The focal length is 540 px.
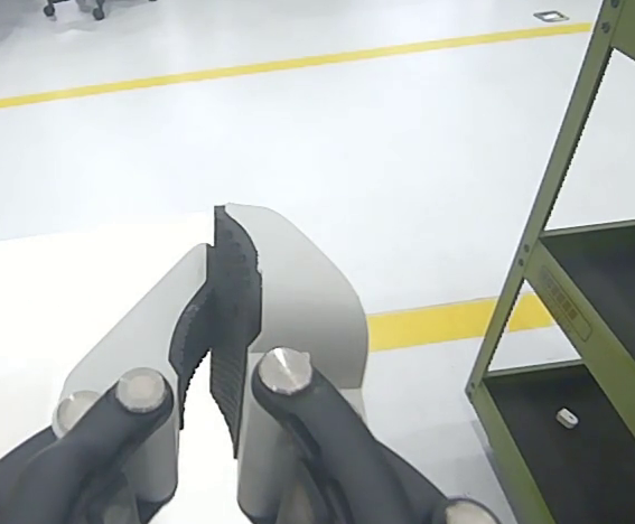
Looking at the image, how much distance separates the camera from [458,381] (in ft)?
3.960

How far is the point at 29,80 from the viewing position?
237.7 centimetres

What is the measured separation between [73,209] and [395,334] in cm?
110.2

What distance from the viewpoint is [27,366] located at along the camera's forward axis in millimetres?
440

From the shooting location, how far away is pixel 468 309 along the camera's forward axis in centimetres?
137.1

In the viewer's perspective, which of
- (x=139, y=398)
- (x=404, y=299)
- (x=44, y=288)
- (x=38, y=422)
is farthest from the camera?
(x=404, y=299)

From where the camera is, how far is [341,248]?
155.4 cm

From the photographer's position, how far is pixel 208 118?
213.3cm

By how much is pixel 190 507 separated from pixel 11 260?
1.190 ft

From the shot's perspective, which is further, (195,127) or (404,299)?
(195,127)

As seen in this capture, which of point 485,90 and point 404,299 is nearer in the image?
point 404,299

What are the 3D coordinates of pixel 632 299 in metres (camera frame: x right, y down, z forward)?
(0.395, 0.047, 0.737)

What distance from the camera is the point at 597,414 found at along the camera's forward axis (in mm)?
982

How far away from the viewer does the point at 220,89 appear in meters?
2.330

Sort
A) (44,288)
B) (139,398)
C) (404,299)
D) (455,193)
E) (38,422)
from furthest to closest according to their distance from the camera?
1. (455,193)
2. (404,299)
3. (44,288)
4. (38,422)
5. (139,398)

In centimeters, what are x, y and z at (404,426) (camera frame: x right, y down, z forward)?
(16.5, 32.9, 111.7)

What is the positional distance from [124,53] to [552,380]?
2.490 metres

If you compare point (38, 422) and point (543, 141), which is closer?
point (38, 422)

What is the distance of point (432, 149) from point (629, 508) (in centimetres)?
133.4

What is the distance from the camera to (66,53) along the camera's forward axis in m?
2.614

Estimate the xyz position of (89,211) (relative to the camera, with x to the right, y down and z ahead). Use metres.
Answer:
(-0.760, -0.167, 1.662)

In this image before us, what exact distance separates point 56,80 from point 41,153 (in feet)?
2.262

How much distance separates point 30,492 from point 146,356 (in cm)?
3.2
